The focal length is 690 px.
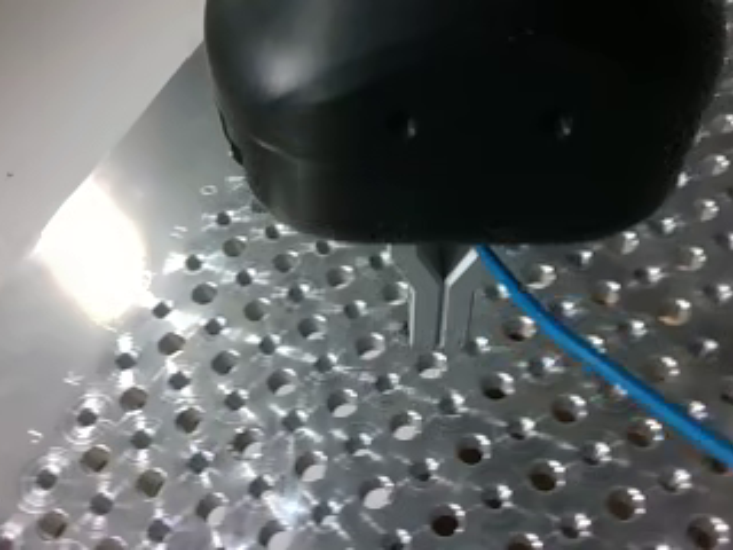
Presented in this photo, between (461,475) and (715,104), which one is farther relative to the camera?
(715,104)

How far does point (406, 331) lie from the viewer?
0.699ft

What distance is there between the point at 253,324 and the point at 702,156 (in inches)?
6.29

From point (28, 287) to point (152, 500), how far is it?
0.096 m

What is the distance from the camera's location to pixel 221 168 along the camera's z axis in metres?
0.264

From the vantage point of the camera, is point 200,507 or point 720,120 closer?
point 200,507

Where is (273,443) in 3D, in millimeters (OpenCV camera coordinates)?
(-26, 48, 198)

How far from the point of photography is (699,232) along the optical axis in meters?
0.217

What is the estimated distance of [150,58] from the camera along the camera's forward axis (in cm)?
31.1

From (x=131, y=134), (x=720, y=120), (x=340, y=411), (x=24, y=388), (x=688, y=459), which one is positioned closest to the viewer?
(x=688, y=459)

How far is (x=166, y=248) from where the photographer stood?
245 millimetres

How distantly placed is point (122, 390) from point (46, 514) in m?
0.040

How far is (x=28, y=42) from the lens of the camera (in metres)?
0.333

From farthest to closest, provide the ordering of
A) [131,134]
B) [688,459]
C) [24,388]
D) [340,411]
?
[131,134] > [24,388] > [340,411] > [688,459]

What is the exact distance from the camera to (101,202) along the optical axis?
263mm

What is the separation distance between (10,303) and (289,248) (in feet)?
0.318

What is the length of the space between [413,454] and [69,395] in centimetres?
10.9

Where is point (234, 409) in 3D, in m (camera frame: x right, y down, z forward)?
(-0.039, 0.040, 0.206)

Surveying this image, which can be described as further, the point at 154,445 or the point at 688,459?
the point at 154,445

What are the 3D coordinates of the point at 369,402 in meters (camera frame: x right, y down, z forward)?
(0.001, 0.037, 0.201)

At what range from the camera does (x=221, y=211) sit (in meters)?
0.251

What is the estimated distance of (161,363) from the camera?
8.62 inches

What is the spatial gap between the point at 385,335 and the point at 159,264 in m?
0.085
